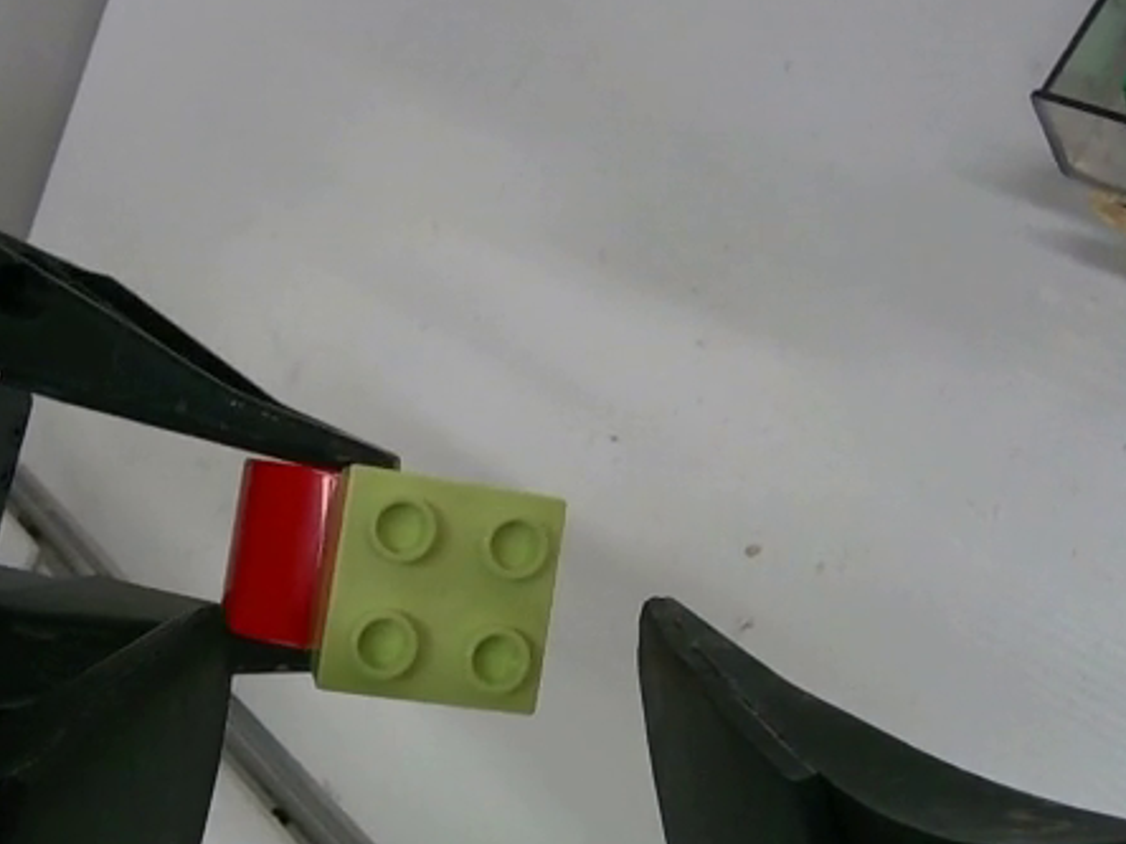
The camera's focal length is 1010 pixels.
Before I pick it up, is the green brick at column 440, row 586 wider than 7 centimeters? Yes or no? No.
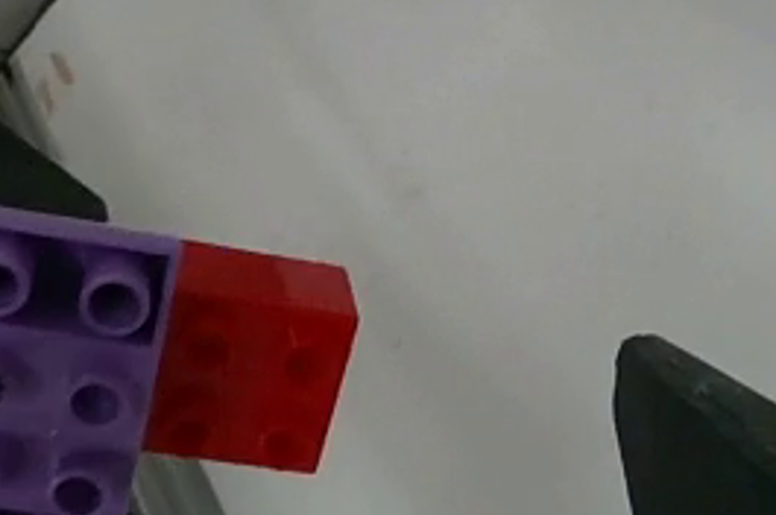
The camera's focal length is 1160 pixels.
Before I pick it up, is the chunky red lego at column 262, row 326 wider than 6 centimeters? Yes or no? No.
